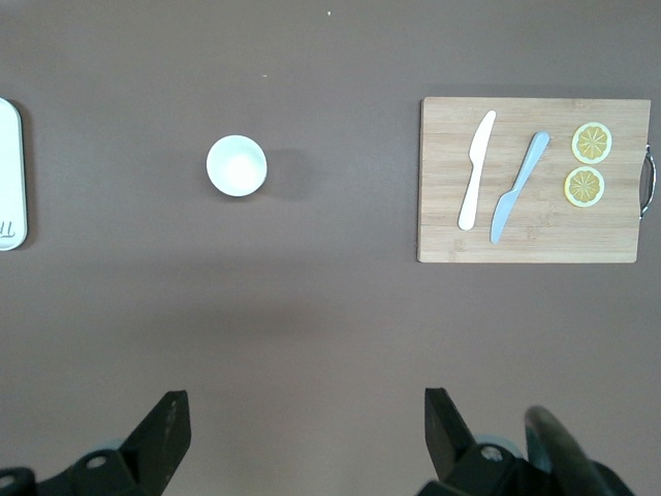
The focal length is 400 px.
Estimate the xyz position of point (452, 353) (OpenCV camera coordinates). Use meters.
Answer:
(0.186, 0.162, 0.619)

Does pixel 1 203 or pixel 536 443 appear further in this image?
pixel 1 203

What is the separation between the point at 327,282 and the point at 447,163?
24.7cm

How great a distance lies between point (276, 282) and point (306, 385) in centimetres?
16.9

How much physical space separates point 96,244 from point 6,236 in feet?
0.433

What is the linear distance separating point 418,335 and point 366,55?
16.63 inches

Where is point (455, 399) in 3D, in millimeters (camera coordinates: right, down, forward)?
(194, 236, 627)

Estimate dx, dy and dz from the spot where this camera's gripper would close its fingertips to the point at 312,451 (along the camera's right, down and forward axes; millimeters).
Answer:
(-22, 261, 470)

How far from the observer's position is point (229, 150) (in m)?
0.540

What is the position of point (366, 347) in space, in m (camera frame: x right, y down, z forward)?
(0.051, 0.151, 0.617)

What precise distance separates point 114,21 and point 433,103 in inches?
18.51

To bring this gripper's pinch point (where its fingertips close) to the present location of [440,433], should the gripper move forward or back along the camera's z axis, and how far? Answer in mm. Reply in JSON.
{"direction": "back", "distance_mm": 39}

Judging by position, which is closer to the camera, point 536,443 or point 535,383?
point 536,443

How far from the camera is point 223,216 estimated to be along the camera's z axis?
595 mm

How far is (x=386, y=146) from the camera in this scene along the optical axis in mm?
586

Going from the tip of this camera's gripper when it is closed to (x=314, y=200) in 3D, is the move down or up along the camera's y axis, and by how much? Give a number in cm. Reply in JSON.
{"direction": "up", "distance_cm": 13.2}

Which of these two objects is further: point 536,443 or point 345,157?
point 345,157

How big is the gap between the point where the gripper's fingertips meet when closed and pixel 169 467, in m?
0.056

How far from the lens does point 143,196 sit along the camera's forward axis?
591mm

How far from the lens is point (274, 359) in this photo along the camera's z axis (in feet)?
2.026

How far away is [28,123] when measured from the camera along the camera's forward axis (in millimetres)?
578

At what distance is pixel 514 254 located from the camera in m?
0.593

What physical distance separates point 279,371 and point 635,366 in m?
0.560

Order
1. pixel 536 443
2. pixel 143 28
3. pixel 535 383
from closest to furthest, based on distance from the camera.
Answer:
1. pixel 536 443
2. pixel 143 28
3. pixel 535 383

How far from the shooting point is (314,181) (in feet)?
1.939

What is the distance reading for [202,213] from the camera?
595 millimetres

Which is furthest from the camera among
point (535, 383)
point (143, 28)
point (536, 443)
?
point (535, 383)
